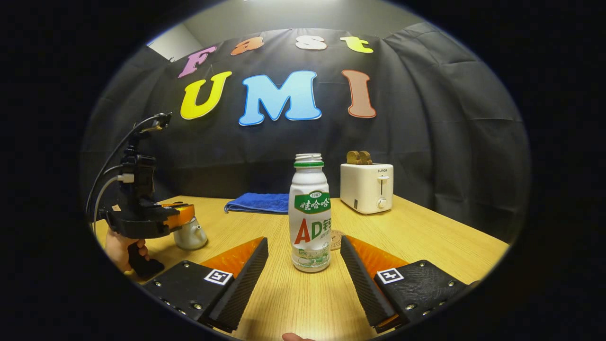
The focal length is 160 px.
(1) Could you estimate how far the coaster at pixel 336,239 is from the camera, in inches? Roughly is fine. Answer in a sentence.
Solution: The camera sees the coaster at pixel 336,239 at a depth of 12in.
(2) What's the distance from my viewpoint to the teapot at pixel 191,236, in inches? Roughly is fine. Answer in a sentence.
Solution: The distance from the camera to the teapot at pixel 191,236 is 9in.
(3) what depth is pixel 186,154 at
Report lengths in inches. Roughly is fine. Answer in a sentence.
Solution: From the look of it, pixel 186,154 is 24in from the camera.
(4) What's the distance to the bottle at pixel 310,213 from the camera position, in inches? Roughly is fine. Answer in a sentence.
Solution: Seen from the camera, the bottle at pixel 310,213 lies at a depth of 7in.
(5) Camera-to-pixel 273,265 range, in inches? Roughly is fine. Answer in a sentence.
Solution: Pixel 273,265 appears at a camera distance of 8in.
(6) How far does the camera sit from pixel 363,237, in inches? Roughly is fine. Answer in a sentence.
Solution: The camera is separated from pixel 363,237 by 12in.
(7) What is the distance between the camera and pixel 430,168, in inches? Roughly is fine. Answer in a sentence.
Solution: The depth of pixel 430,168 is 22in.
